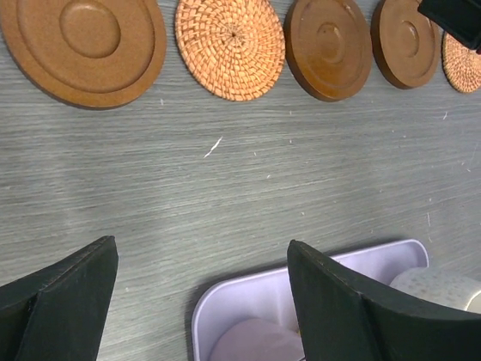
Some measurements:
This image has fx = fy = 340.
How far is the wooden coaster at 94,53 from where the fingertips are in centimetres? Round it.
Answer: 17 cm
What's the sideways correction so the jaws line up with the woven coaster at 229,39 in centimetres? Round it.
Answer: right: 2 cm
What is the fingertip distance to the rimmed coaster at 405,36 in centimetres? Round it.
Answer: 39 cm
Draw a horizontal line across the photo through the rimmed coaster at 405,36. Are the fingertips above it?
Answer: no
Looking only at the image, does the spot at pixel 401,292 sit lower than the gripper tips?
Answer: yes
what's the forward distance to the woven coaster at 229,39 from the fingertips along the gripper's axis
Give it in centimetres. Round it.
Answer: 21 cm
